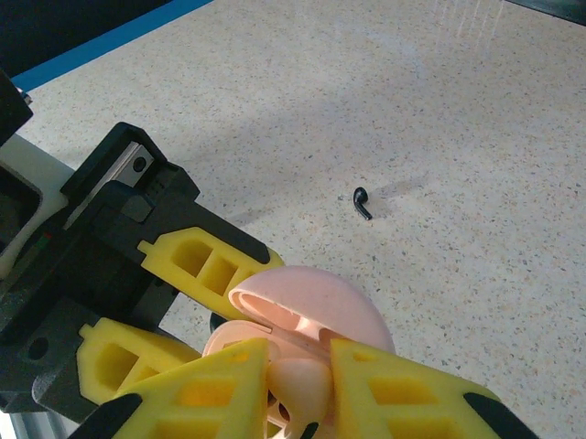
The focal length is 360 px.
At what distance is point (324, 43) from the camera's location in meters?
0.504

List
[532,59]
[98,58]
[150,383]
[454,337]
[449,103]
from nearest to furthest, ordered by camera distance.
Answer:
[150,383] < [454,337] < [449,103] < [532,59] < [98,58]

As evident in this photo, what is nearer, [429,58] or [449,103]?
[449,103]

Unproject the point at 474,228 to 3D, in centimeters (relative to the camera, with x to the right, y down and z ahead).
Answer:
(16.1, 0.4, 31.9)

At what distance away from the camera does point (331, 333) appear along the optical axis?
8.9 centimetres

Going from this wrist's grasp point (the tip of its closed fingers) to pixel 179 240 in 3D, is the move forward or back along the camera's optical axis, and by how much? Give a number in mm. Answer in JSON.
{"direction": "forward", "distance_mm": 18}

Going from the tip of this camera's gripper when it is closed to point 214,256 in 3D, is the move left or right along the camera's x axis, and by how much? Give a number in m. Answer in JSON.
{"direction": "left", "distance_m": 0.026}

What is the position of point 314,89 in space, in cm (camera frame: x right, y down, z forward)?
(2.5, -16.9, 45.0)

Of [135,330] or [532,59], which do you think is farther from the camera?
[532,59]

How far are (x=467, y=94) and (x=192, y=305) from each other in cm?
38.0

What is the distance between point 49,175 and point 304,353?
9.9 cm

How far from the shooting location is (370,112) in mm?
417

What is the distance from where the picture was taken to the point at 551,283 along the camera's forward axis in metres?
0.284

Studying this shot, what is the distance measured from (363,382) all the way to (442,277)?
0.255m

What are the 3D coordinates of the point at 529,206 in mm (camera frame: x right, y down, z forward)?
(216, -16, 325)

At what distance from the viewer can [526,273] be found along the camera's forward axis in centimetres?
29.1

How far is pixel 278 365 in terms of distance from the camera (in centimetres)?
8.7

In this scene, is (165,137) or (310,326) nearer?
(310,326)

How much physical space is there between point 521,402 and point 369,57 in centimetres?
41.9

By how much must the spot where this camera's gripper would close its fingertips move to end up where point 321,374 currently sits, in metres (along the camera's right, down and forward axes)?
(0.005, 0.002, -0.007)

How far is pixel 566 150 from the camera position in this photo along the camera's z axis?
14.01 inches

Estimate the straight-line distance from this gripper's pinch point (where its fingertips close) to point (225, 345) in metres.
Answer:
0.021

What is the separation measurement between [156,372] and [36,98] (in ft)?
1.864

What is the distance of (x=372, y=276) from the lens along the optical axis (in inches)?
11.96

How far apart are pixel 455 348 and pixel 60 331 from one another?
0.841 feet

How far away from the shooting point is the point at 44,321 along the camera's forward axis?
0.103 metres

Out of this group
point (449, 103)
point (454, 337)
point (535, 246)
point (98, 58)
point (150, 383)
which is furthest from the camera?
point (98, 58)
